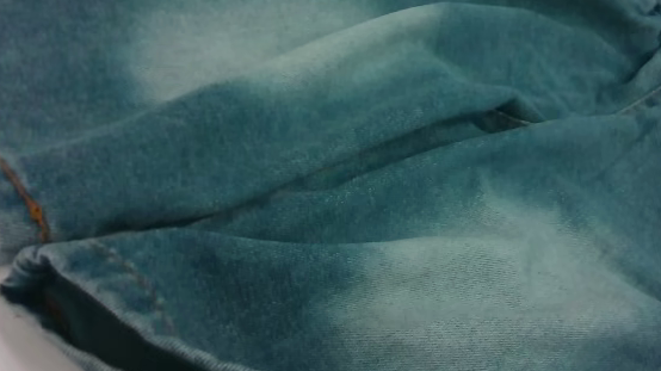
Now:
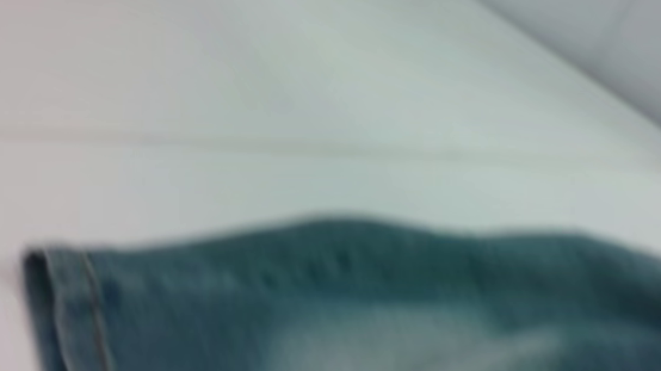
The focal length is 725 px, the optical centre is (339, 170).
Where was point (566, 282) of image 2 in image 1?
out of view
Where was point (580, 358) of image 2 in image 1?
[465, 34]
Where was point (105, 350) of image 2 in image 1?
out of view
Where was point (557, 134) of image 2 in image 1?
out of view
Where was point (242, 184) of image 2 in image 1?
out of view
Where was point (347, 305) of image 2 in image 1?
out of view
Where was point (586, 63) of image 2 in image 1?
out of view
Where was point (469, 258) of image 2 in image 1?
out of view
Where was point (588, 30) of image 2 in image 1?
out of view
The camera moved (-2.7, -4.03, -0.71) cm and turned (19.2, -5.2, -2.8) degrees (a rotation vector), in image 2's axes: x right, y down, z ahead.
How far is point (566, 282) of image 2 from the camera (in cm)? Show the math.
Match in image 1: out of view, so can't triangulate
Depth: about 45.8 cm
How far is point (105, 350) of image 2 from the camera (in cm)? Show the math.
Match in image 1: out of view, so can't triangulate
Depth: about 30.7 cm
